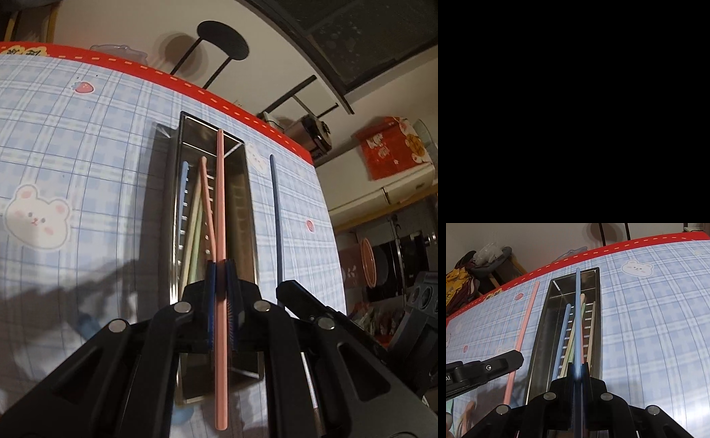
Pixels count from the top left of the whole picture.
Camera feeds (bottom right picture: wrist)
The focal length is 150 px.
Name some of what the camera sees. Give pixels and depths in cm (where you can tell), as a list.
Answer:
- blue chopstick (577, 310)
- pink chopstick (522, 328): 30.3 cm

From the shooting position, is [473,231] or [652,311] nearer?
[652,311]

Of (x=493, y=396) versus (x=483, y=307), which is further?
(x=483, y=307)

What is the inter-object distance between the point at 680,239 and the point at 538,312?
0.400 meters

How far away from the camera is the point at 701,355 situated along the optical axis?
6.01 inches

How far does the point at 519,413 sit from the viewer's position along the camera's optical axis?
7.1 centimetres

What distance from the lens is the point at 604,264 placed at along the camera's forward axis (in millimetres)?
315

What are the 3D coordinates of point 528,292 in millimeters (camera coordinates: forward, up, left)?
(366, 95, 124)

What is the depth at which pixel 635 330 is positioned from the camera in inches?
8.33

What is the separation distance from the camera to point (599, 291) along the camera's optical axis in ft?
0.724

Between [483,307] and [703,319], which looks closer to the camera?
[703,319]

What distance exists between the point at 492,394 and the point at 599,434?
0.688 feet

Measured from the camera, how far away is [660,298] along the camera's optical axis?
0.726 feet

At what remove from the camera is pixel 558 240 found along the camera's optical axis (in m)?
0.991

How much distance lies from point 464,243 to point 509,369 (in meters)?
1.406

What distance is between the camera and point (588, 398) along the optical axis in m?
0.081

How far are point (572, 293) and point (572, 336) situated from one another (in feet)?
0.334

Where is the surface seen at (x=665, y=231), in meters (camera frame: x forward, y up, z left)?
(0.877, 0.776, -0.697)
